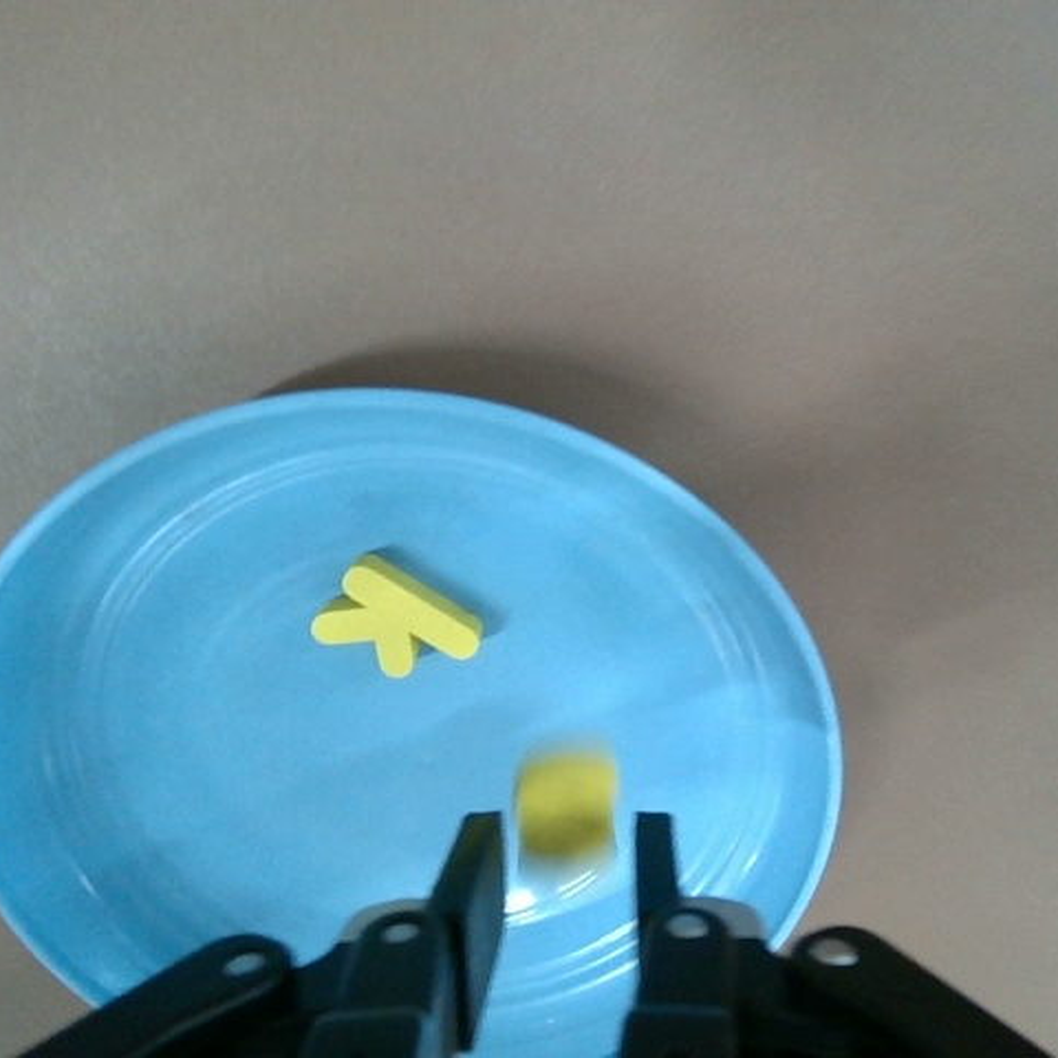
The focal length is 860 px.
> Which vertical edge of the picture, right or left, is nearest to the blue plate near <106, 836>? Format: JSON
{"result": "left"}
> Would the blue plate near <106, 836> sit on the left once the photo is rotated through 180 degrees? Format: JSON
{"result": "no"}
